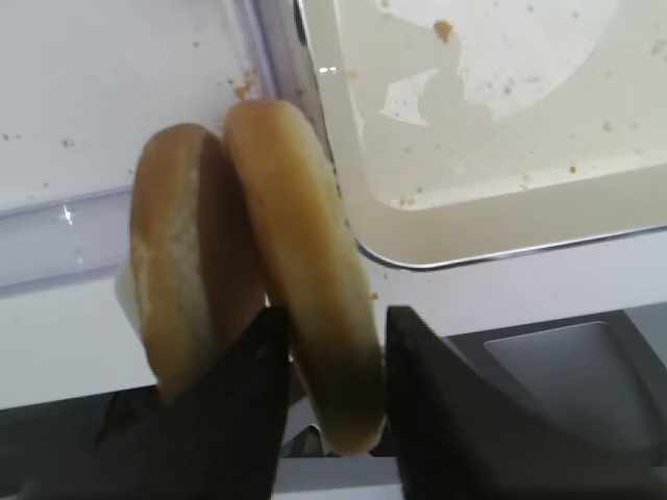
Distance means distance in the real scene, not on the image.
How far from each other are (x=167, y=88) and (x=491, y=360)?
352 millimetres

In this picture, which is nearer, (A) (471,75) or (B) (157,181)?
(B) (157,181)

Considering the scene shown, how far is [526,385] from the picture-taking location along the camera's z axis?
41.2 cm

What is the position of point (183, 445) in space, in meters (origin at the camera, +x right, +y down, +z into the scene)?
(-0.019, 0.027, 0.064)

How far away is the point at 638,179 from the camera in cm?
18.2

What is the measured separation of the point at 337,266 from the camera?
98 millimetres

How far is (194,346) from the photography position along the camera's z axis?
103mm

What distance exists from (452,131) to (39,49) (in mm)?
134

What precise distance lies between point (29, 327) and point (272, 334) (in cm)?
16.5

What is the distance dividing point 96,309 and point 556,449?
0.645 feet

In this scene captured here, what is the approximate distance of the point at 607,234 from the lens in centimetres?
17.0

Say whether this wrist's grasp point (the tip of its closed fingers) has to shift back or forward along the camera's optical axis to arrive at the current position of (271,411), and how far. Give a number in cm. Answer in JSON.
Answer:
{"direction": "back", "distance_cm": 2.6}

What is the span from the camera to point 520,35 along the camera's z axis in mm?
159

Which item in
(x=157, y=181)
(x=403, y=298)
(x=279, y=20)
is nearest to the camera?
(x=157, y=181)

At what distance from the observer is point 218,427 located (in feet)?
0.226

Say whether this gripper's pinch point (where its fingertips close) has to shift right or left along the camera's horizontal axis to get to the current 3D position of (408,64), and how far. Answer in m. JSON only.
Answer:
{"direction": "right", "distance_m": 0.022}

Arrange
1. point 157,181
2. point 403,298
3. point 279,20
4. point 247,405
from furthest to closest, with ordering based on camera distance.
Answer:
point 403,298, point 279,20, point 157,181, point 247,405

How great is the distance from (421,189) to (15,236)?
152 mm

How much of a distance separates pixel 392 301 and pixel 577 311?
3.21 inches

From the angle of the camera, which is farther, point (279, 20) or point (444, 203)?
point (444, 203)

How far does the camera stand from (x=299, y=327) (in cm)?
10.0

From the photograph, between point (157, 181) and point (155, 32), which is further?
point (155, 32)

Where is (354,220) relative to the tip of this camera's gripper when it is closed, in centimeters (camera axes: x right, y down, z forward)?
(0.6, -3.0, 5.7)

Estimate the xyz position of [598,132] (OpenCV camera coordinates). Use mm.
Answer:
(90, -32, 176)

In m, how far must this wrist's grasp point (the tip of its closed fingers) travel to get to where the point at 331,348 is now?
0.022

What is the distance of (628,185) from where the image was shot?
0.181 meters

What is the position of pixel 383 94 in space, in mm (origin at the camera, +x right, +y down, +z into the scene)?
(16, -43, 167)
